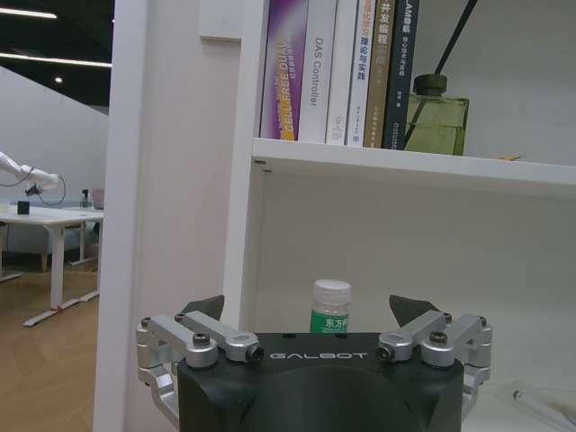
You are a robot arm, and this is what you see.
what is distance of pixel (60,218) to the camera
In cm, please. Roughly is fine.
Approximately 275 cm
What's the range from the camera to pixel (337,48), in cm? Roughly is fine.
Approximately 38 cm
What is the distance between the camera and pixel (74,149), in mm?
Approximately 4538 mm
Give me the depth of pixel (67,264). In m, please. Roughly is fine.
Approximately 4.01 m
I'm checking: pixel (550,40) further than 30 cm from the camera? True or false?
True
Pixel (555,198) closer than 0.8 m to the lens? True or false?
True
